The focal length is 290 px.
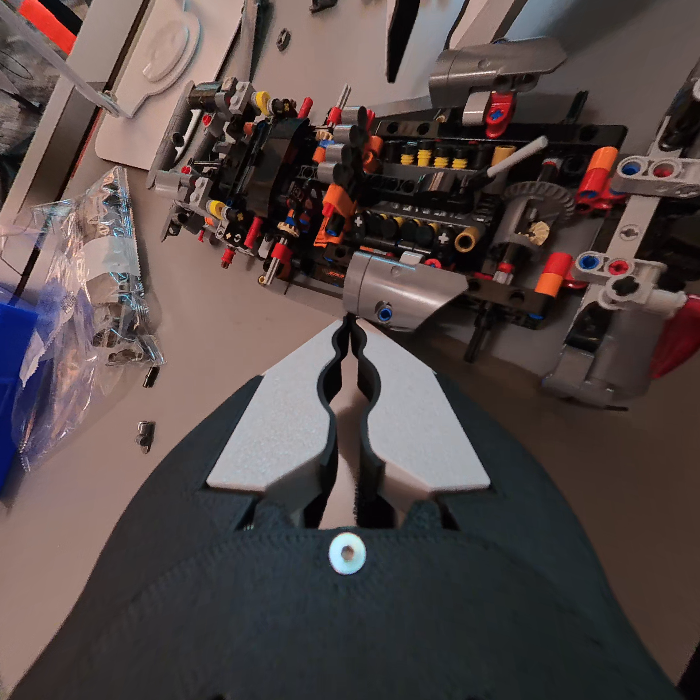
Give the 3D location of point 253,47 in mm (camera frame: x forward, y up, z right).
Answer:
(244, 251, -80)

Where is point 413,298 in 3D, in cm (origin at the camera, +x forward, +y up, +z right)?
(10.5, 1.8, 2.3)

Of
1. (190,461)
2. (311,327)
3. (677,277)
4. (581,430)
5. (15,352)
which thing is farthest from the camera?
(15,352)

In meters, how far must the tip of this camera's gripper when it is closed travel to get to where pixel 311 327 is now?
0.034

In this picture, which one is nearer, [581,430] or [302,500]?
[302,500]

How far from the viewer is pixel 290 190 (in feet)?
0.471

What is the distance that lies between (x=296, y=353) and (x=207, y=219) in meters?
0.139

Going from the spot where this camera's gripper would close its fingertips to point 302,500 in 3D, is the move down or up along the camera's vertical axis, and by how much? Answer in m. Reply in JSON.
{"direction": "down", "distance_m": 0.053}

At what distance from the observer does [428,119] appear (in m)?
0.151

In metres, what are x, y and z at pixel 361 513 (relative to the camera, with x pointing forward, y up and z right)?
(0.145, -0.081, 0.005)

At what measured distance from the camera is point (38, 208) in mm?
272

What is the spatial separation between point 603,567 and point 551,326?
0.091 metres

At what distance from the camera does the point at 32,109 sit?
2656 millimetres

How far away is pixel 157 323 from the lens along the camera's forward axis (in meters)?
0.236

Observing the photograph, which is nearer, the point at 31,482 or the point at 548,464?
the point at 548,464

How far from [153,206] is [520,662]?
348 mm

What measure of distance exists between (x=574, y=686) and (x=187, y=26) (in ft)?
1.499

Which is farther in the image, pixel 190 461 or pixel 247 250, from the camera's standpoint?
pixel 247 250

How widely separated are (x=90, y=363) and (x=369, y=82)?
0.289 meters

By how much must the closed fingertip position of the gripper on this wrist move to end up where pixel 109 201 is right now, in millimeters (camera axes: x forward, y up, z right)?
(117, 120, -221)

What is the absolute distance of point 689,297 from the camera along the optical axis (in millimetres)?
81

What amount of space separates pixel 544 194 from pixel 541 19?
11.9 cm

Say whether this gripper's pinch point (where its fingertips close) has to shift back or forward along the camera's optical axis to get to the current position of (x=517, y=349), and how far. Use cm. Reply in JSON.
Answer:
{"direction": "back", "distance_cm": 2.2}

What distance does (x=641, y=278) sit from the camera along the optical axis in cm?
9.2

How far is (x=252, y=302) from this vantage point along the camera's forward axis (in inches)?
7.80

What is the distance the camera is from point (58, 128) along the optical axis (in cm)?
38.7

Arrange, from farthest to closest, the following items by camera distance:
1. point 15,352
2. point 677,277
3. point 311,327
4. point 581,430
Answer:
point 15,352 > point 311,327 > point 581,430 > point 677,277
